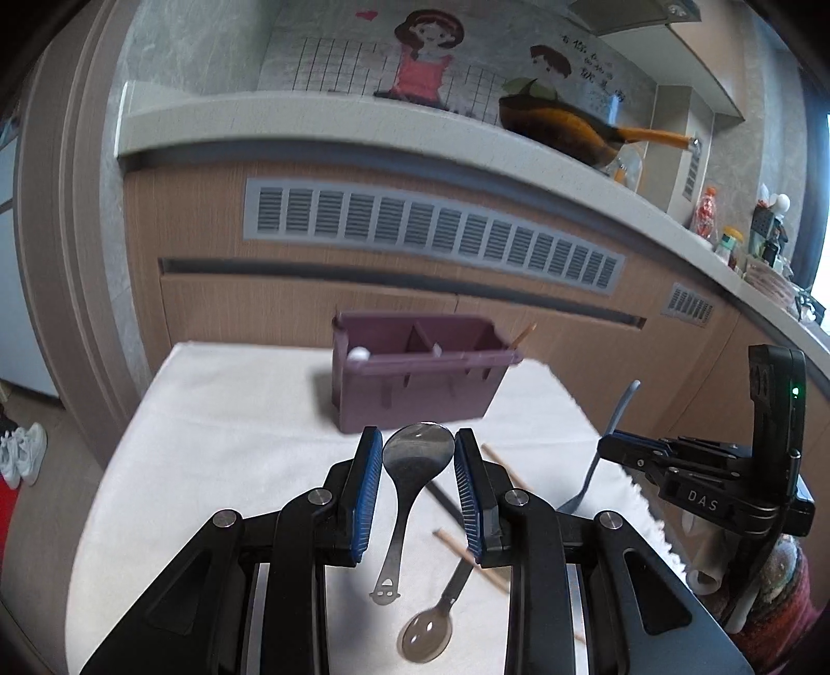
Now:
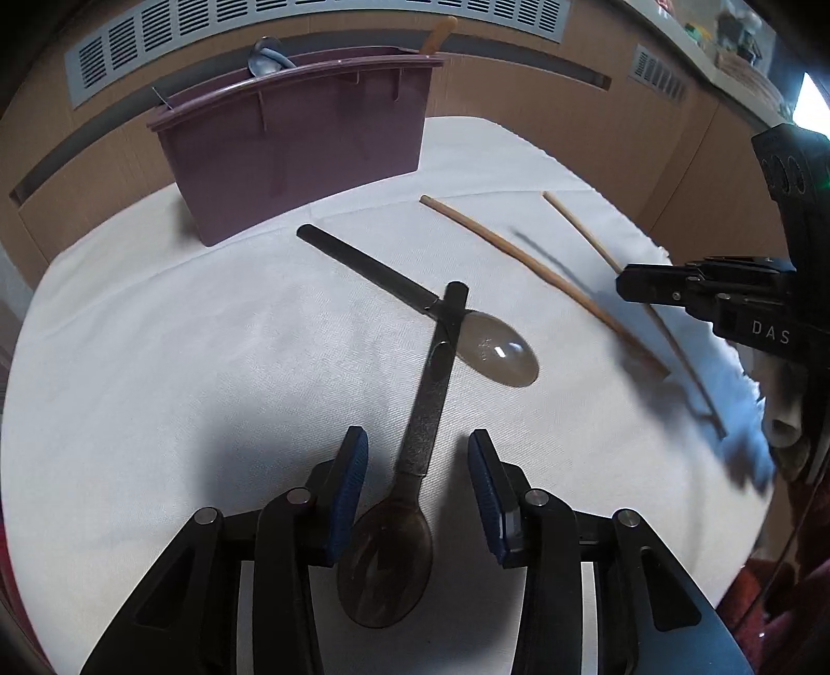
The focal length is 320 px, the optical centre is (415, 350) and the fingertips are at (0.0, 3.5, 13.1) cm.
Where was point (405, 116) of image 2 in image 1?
[487, 387]
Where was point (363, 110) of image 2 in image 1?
[463, 383]
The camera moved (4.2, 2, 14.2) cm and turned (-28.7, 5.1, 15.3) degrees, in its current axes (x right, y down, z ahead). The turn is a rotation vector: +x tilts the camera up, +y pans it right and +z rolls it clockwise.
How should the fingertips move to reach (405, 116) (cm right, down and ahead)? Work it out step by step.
In image 1: (487, 387)
Lens distortion: too large to triangulate
Depth ≈ 18.4 cm
Right of the camera ≈ -0.7 cm
Down from the camera ≈ -16.8 cm
Offset = (right, down, depth) - fingertips = (-0.7, -16.8, 18.4) - (0.0, 3.5, 13.1) = (-0.7, -20.3, 5.3) cm
Between the fingers? no
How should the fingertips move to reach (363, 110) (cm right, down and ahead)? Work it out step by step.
In image 1: (463, 383)
Lens distortion: too large to triangulate
Depth ≈ 16.4 cm
Right of the camera ≈ -3.4 cm
Down from the camera ≈ -15.7 cm
Offset = (right, down, depth) - fingertips = (-3.4, -15.7, 16.4) - (0.0, 3.5, 13.1) = (-3.4, -19.2, 3.3) cm
Between the fingers? no
